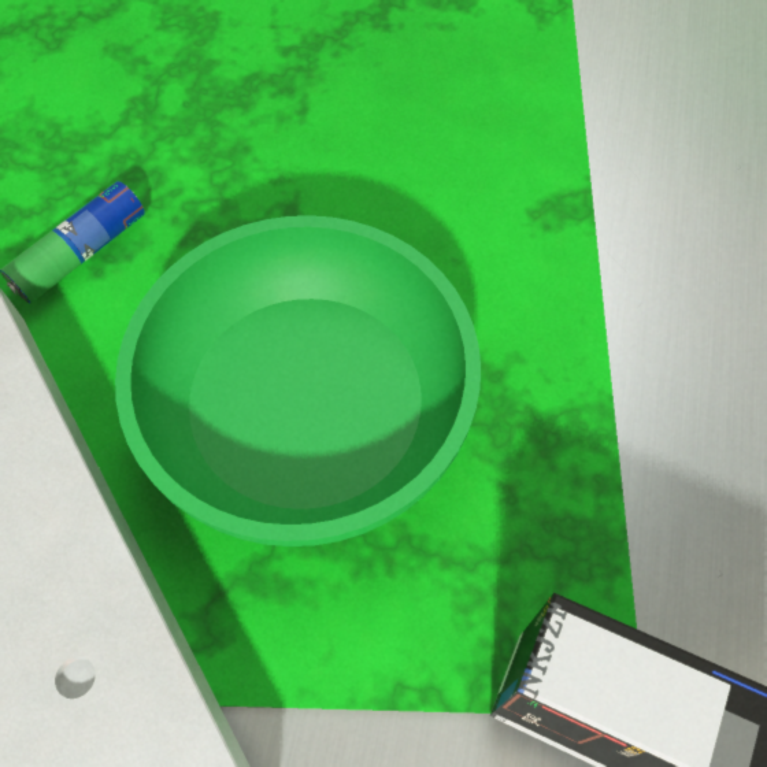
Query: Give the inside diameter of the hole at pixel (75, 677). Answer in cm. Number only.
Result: 1
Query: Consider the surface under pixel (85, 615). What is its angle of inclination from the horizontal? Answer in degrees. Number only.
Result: 0
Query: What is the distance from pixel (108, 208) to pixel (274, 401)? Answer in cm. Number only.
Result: 9
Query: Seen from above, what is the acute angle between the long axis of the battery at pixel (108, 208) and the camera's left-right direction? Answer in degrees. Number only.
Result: 48
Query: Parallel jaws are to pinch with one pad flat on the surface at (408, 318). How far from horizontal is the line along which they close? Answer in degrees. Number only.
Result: 42
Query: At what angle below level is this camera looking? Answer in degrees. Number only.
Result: 64
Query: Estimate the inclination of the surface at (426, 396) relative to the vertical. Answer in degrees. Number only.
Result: 52
